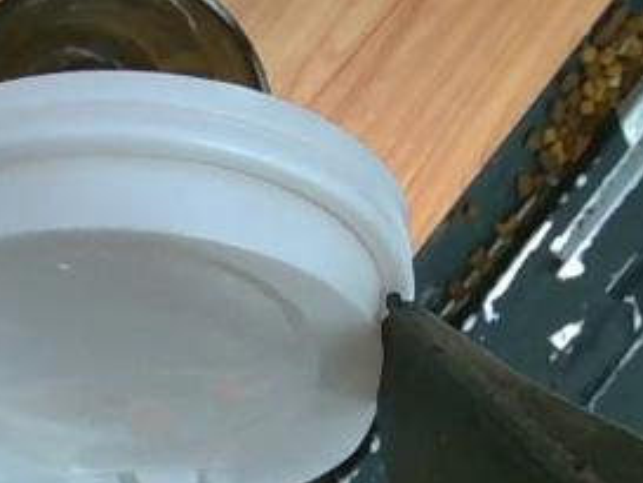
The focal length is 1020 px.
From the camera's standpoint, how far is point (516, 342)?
0.425 meters

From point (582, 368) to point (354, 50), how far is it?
160 mm

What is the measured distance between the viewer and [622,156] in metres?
0.428

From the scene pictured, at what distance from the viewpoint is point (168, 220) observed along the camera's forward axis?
0.390ft

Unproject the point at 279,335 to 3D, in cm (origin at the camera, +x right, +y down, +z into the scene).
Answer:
(-0.6, 1.2, 13.8)

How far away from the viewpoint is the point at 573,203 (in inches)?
16.67

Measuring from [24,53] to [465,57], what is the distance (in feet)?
0.646

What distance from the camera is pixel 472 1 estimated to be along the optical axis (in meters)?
0.394

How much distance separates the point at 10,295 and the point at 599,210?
336 mm

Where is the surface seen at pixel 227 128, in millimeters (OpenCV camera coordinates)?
(-12, -14, 123)

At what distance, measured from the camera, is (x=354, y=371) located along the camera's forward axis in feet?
0.479

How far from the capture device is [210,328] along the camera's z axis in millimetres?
136

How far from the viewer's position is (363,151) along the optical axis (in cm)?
13.6

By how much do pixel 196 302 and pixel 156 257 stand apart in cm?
1.1

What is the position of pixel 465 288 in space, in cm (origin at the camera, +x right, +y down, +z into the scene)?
(5.5, 1.8, 42.6)

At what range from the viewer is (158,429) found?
0.152 metres

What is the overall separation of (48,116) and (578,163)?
1.112 ft

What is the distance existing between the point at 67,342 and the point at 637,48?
1.158 feet
